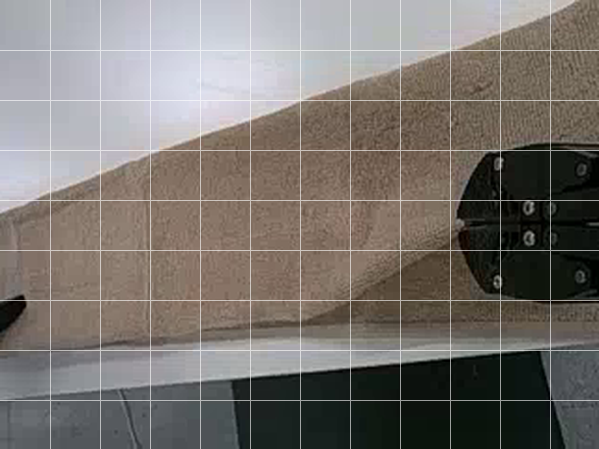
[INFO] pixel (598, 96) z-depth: 19.2cm
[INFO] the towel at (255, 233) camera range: 29.7cm
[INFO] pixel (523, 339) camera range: 21.3cm
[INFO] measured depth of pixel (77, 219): 40.2cm
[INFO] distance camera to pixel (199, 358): 32.0cm
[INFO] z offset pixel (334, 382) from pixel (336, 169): 49.4cm
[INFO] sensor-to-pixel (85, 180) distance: 40.7cm
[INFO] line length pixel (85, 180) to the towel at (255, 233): 21.5cm
